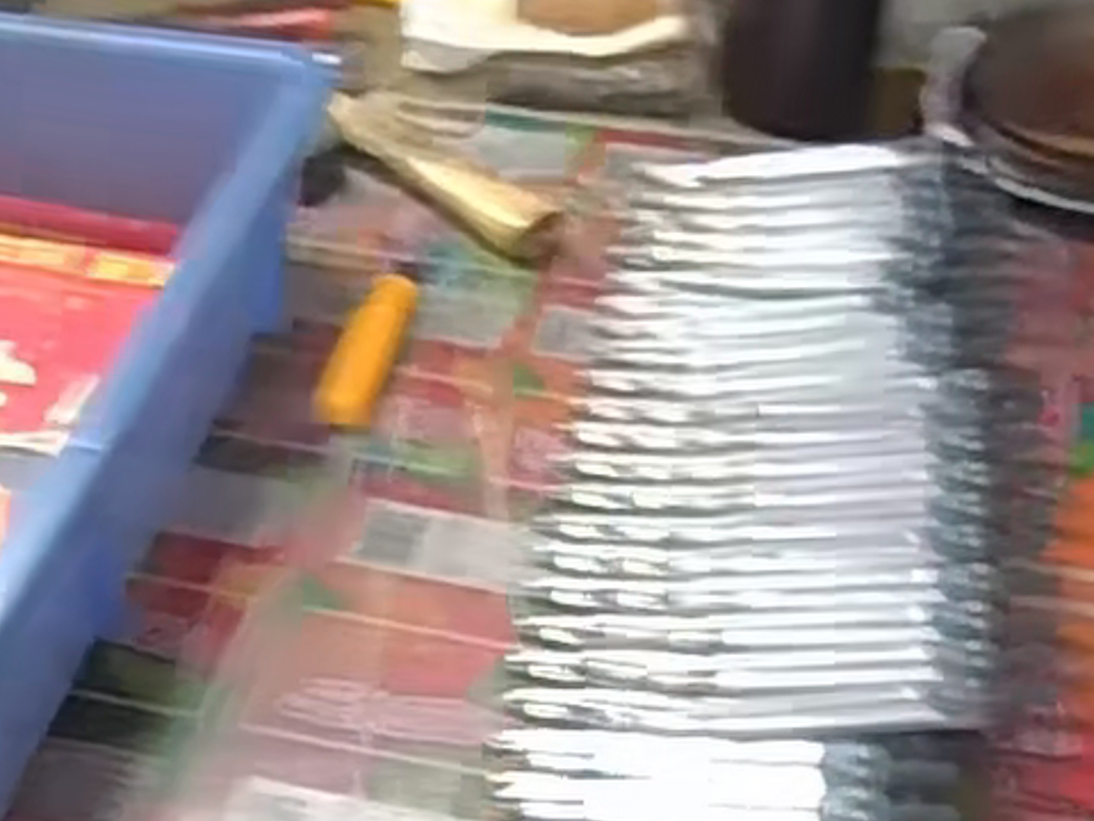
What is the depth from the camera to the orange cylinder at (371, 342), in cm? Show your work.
Edge pixels: (402, 273), (330, 431)
Physical size parallel to the image plane ~ 5.9 cm
Size in the image = sqrt((402 - 330)**2 + (431 - 273)**2) = 174 px
Focal length ~ 1580 px
Depth = focal length * physical size / size in the image = 1580 * 5.9 / 174 = 53.6 cm
